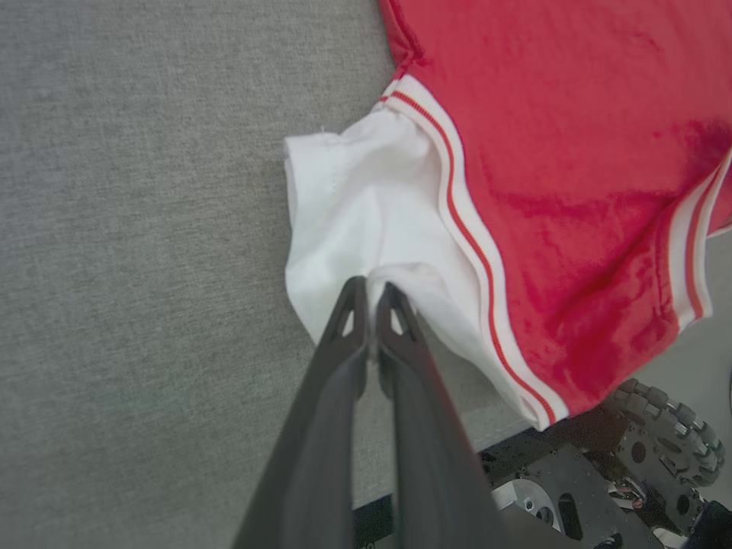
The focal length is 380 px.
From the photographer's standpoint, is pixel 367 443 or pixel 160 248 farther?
pixel 367 443

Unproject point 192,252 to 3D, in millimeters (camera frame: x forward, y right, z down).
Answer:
(134, -63, -8)

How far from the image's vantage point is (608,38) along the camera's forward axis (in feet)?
0.682

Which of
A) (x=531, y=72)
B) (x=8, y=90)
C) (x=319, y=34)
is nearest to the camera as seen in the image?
(x=8, y=90)

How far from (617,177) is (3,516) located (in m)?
0.306

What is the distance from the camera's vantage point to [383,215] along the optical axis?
0.473 ft

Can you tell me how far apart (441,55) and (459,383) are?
15.2 centimetres

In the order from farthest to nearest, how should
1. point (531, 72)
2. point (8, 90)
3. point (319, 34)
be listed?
point (531, 72) > point (319, 34) > point (8, 90)

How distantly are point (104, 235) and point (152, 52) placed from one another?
0.228 feet

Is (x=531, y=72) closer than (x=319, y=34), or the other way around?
(x=319, y=34)

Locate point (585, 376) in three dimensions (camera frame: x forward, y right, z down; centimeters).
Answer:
(17.5, 10.3, 4.7)

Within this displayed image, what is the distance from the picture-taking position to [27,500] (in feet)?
0.392

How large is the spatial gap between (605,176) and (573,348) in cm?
9.6

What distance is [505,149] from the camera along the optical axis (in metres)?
0.180

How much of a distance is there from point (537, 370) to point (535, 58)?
0.158m

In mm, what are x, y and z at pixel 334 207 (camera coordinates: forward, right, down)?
(134, -11, -24)

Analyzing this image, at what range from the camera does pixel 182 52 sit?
0.438 feet

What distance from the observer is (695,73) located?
0.236 m

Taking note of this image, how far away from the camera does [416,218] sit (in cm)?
15.4

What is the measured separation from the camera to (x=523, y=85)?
0.610 feet

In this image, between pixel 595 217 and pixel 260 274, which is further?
pixel 595 217

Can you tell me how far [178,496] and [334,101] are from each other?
165 mm

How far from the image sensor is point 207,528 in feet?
0.467
